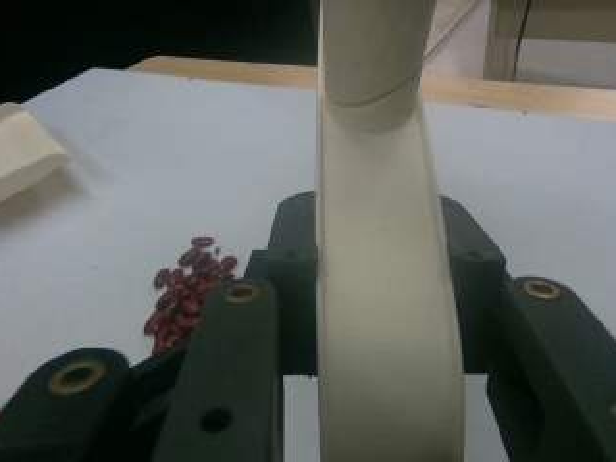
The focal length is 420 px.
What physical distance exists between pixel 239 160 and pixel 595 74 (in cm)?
189.1

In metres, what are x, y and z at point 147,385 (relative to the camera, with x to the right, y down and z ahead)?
(-0.025, 0.024, 0.067)

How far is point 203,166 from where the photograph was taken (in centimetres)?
37.8

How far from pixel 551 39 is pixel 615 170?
1228mm

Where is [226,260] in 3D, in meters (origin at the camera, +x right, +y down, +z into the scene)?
(-0.053, 0.020, 0.278)

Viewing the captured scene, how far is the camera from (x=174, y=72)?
61.0 cm

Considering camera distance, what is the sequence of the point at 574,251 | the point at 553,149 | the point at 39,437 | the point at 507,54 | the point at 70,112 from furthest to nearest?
the point at 507,54, the point at 70,112, the point at 553,149, the point at 574,251, the point at 39,437

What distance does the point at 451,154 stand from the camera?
327mm

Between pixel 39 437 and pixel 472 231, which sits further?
pixel 472 231

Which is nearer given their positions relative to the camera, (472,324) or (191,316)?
(472,324)

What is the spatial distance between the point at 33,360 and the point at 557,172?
0.36 meters

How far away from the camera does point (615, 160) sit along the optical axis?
11.32 inches

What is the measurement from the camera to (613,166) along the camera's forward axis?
283 mm

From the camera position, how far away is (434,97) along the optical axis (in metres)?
0.43

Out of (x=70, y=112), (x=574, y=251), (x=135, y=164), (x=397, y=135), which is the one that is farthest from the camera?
(x=70, y=112)

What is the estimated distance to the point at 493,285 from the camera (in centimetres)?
7.6

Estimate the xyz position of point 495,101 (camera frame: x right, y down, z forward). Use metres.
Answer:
(0.188, -0.130, 0.405)

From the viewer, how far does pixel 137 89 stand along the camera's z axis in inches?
21.44

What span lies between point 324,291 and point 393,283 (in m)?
0.01

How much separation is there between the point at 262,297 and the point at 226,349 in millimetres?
14

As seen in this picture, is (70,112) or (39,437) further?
(70,112)

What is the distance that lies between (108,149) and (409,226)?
16.63 inches

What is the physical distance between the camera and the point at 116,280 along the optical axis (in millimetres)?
290
